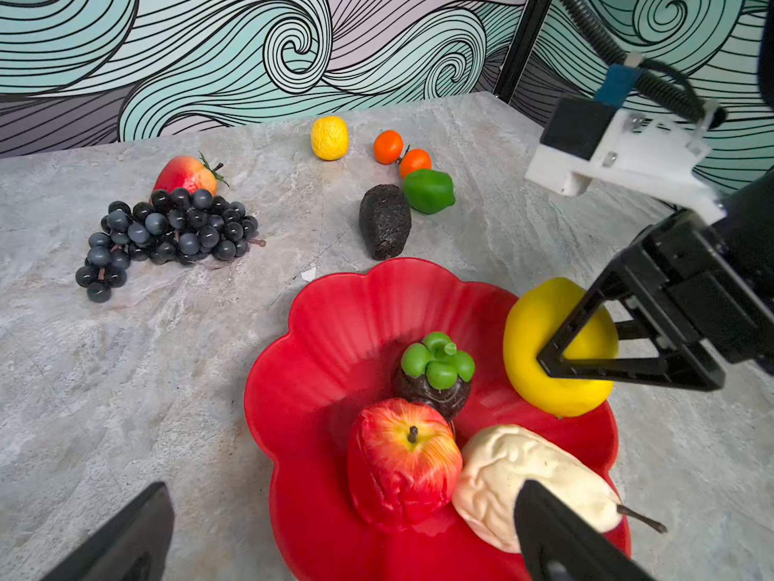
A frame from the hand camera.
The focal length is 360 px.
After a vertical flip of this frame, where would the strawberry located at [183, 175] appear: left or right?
Left
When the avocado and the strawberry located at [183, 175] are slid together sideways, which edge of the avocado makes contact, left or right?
Left
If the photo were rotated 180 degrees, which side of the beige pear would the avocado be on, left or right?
Right
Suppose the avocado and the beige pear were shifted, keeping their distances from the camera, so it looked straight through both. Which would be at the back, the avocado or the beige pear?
The avocado
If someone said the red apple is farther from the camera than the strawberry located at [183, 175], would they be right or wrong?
Wrong
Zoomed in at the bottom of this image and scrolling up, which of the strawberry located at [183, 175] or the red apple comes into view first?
The red apple
